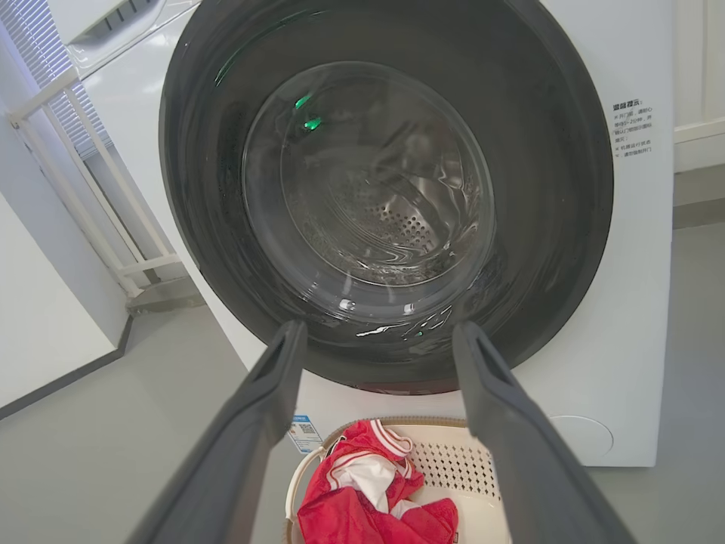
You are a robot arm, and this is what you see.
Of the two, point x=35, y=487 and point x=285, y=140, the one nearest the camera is point x=285, y=140.
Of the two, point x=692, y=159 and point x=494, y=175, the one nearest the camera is point x=494, y=175.
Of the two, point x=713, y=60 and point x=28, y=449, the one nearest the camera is point x=713, y=60.
